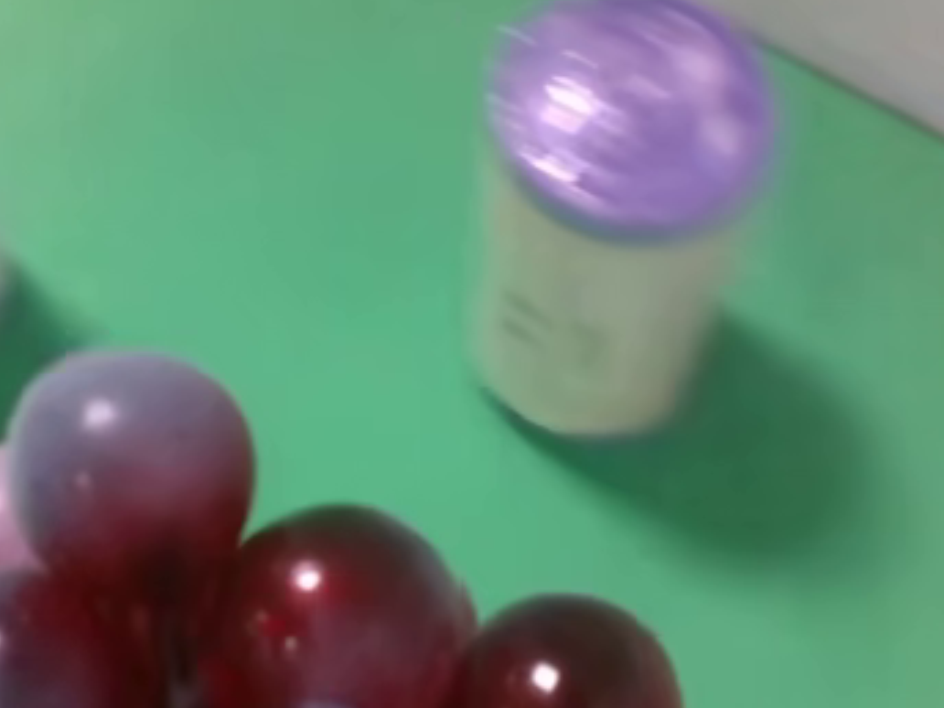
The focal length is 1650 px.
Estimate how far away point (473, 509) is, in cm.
45.1
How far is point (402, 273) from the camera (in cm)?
48.2
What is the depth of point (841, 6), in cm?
48.3
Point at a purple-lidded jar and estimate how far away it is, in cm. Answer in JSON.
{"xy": [629, 105], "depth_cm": 36.2}
